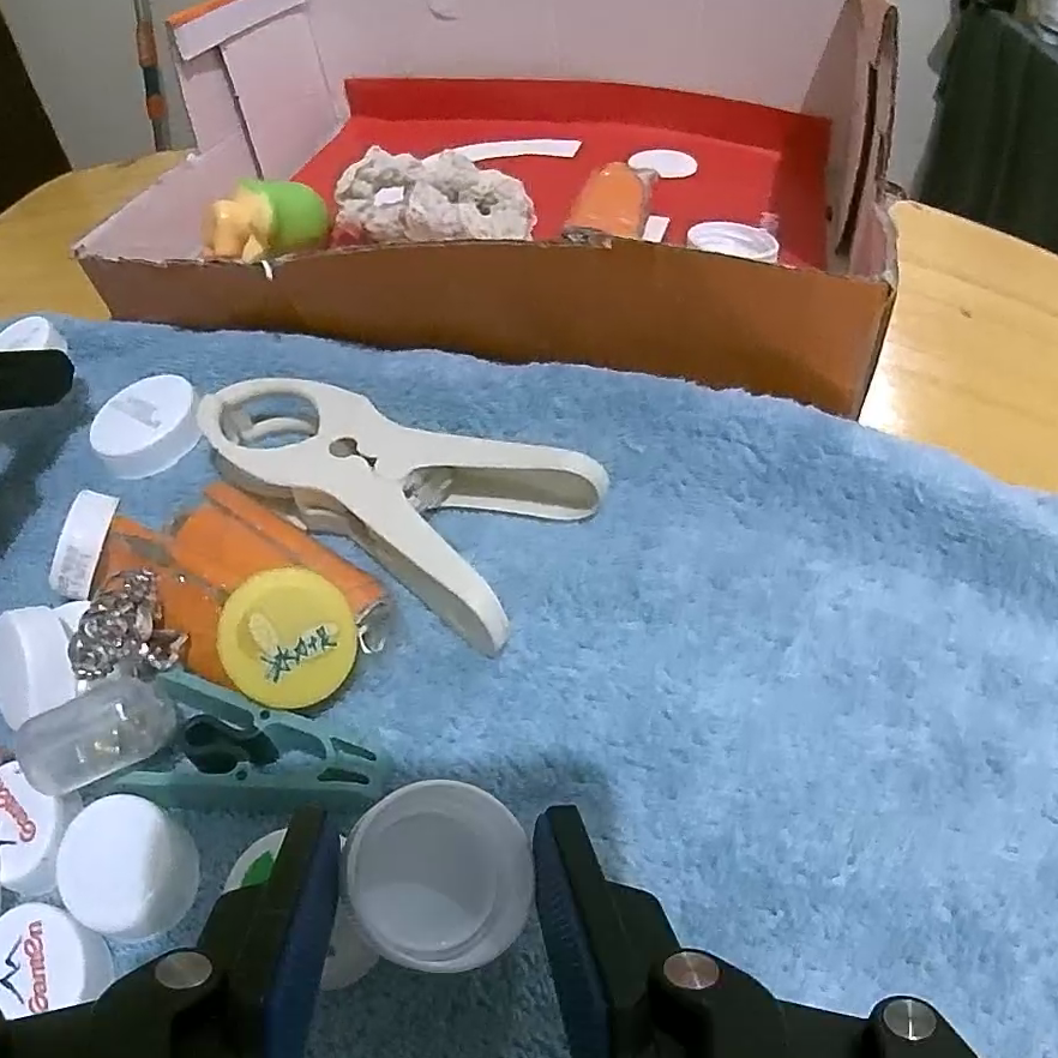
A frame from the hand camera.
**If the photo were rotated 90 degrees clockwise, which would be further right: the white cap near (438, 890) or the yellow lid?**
the yellow lid

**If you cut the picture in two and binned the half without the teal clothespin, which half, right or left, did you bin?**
right

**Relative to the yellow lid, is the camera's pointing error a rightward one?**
yes

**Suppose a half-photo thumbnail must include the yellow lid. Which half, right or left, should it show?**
left

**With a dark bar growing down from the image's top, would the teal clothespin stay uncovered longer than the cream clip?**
yes

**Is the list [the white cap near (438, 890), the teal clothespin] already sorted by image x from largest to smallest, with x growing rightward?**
yes

